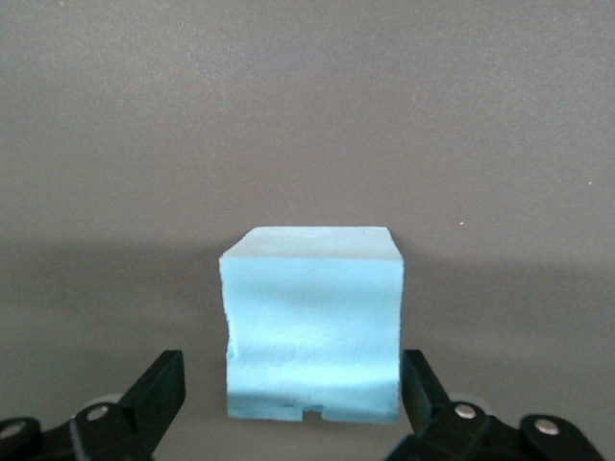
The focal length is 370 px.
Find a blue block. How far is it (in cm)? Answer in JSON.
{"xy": [312, 293], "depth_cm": 12.3}
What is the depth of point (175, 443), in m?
0.202
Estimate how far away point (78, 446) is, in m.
0.091
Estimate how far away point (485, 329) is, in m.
0.182
